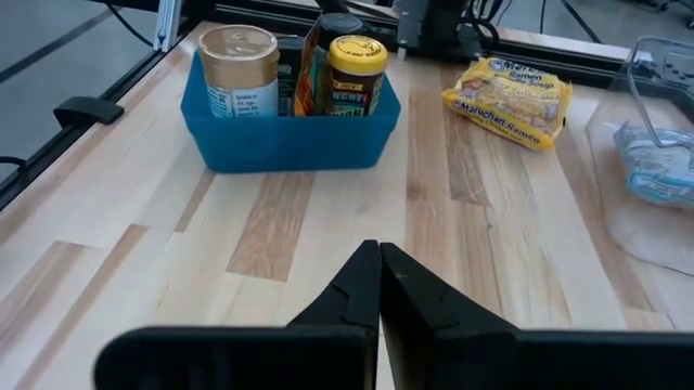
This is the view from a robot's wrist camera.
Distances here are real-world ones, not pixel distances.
- How far is the spot at pixel (163,82) located from the spot at pixel (228,79)? No need to be exact.
- 205 millimetres
- How far is the spot at pixel (95,269) located from the spot at pixel (253,161)? No need to be exact.
- 145 millimetres
- How far is the spot at pixel (624,256) located from the spot at pixel (170,218)? No need to be exact.
- 398 millimetres
- Need the farther of the spot at pixel (624,256) and the spot at pixel (228,79) from the camera.
- The spot at pixel (624,256)
- i need the depth for the spot at pixel (163,82)
No need to be exact.
- 413 millimetres
- depth from camera for the spot at pixel (532,260)
No need to be exact.
- 301 millimetres
